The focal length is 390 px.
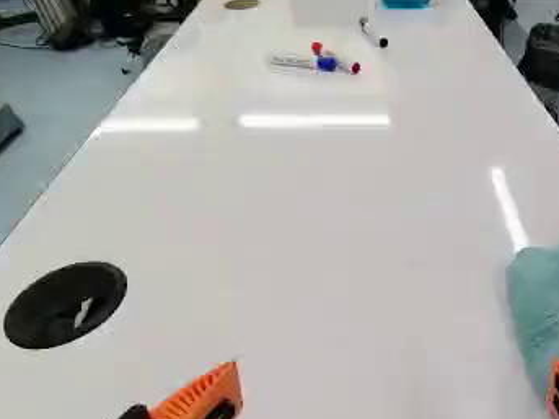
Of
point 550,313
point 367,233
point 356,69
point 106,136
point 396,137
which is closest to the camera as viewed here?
point 550,313

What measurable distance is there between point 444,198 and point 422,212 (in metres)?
0.033

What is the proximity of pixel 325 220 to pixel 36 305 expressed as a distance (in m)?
0.247

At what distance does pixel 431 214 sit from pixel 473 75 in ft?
1.151

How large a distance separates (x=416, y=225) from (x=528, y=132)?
236 mm

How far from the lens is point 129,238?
42.0 cm

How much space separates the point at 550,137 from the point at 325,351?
398 mm

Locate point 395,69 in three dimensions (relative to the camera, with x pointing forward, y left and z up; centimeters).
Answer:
(65.4, -18.7, 22.5)

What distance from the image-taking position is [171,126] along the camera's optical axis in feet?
1.945

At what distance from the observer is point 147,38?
293.6cm

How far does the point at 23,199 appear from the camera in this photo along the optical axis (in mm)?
2011

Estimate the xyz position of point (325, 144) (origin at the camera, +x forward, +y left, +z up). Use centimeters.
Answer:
(50.4, -5.7, 7.9)

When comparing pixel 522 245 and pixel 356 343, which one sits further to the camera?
pixel 522 245

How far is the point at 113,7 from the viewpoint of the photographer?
11.252 feet

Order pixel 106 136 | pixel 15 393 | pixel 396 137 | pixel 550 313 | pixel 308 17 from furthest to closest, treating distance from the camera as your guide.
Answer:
pixel 308 17, pixel 106 136, pixel 396 137, pixel 15 393, pixel 550 313

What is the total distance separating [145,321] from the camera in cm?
33.3

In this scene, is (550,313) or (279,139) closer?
(550,313)

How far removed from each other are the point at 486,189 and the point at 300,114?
0.280 m

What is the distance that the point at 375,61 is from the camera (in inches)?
27.06

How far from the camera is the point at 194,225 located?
0.420 m

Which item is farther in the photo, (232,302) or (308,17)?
(308,17)

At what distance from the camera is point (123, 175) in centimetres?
51.5

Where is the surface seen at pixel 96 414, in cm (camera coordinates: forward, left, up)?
(27.6, 11.9, -13.6)
